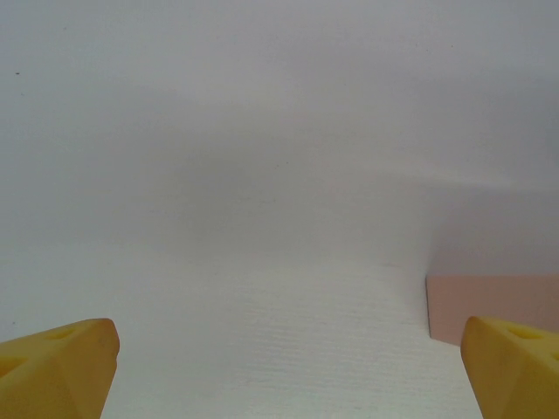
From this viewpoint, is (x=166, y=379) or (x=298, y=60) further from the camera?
(x=298, y=60)

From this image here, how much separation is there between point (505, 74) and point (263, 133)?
22.1 centimetres

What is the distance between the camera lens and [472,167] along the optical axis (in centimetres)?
26.3

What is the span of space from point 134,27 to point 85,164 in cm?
10.5

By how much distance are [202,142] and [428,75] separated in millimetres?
190

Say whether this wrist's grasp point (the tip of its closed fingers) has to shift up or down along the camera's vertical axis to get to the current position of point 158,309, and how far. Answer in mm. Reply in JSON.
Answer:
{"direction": "down", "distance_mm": 25}

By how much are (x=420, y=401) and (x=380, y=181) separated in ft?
0.482

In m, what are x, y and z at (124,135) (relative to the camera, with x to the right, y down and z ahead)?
(-0.099, -0.048, 0.221)

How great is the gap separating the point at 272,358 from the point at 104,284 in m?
0.109

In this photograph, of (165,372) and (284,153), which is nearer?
(165,372)

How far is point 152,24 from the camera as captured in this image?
0.242 m

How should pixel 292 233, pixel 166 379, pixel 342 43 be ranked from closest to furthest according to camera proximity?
pixel 166 379 < pixel 292 233 < pixel 342 43

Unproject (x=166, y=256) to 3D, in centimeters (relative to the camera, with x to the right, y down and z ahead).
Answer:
(-6.8, 2.9, 20.9)

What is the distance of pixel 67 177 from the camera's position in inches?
8.25

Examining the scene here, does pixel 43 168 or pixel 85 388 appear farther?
pixel 43 168

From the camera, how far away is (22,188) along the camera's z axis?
20.4 centimetres

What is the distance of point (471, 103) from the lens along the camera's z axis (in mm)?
277

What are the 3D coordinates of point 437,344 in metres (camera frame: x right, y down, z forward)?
(0.107, 0.090, 0.226)

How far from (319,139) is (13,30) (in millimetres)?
216

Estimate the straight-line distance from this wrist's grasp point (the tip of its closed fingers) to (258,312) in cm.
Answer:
12.2

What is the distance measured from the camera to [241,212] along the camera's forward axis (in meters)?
0.223

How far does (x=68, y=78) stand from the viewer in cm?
22.3

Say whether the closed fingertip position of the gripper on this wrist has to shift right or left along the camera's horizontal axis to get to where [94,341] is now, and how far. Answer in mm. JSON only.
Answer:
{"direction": "left", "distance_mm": 47}

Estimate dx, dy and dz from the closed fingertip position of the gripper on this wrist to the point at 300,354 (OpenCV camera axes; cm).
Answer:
(1.2, 5.5, 11.6)

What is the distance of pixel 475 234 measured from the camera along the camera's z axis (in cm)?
25.0

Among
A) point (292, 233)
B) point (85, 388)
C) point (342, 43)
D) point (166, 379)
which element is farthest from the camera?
point (342, 43)

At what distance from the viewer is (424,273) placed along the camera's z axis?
0.773ft
